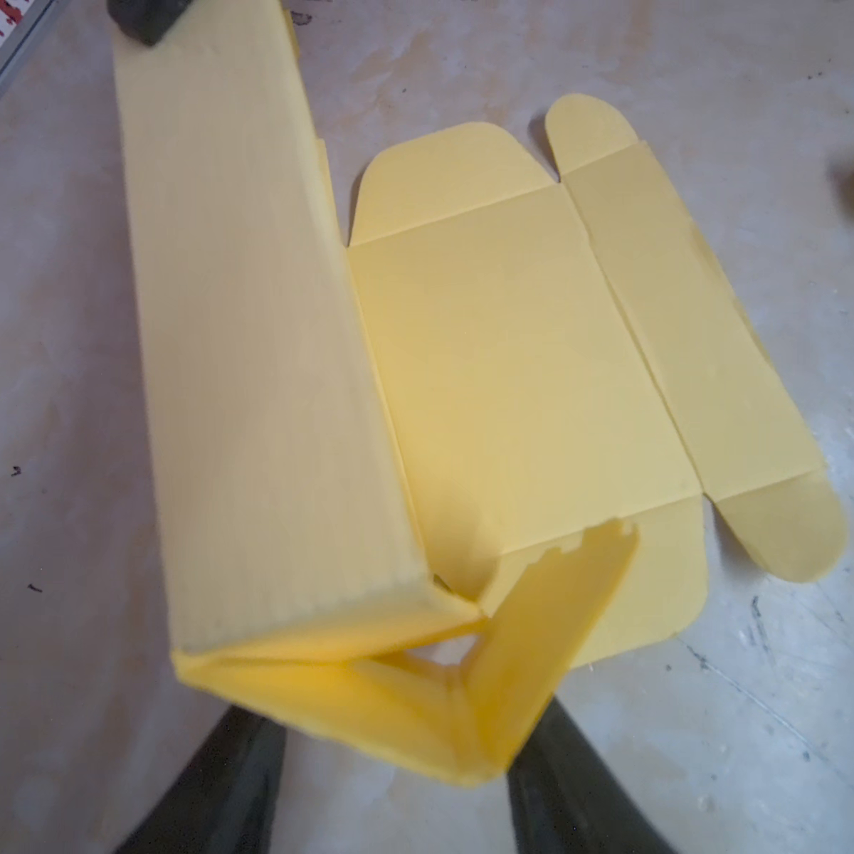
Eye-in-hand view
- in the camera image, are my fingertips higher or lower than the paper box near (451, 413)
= lower
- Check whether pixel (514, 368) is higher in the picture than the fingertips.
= yes
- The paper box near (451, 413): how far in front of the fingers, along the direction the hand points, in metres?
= 0.109
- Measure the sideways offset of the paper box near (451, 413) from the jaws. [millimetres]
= right by 25
